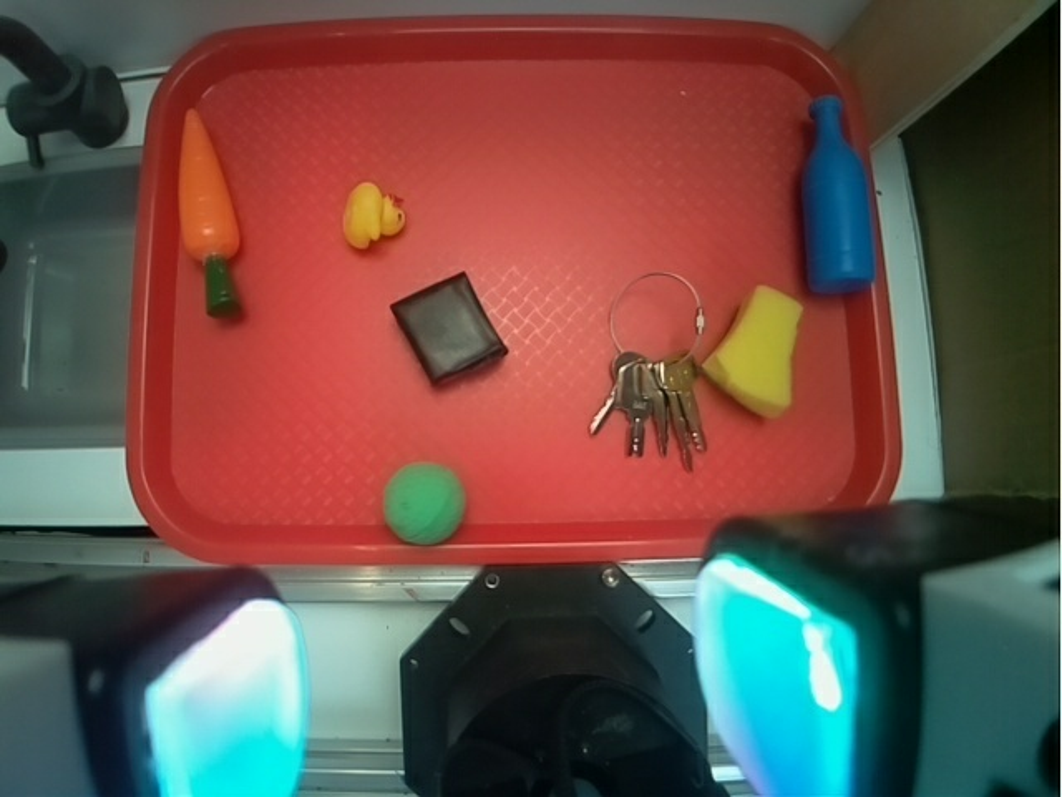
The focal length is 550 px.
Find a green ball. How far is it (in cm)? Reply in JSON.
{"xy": [423, 502], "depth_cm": 26.8}
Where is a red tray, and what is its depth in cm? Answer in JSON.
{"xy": [496, 75], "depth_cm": 31.8}
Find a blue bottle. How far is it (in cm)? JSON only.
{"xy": [837, 198], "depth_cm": 29.3}
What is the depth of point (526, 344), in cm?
30.3
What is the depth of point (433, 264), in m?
0.306
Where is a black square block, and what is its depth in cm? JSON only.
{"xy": [447, 327], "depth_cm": 27.8}
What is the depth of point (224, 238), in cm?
28.4
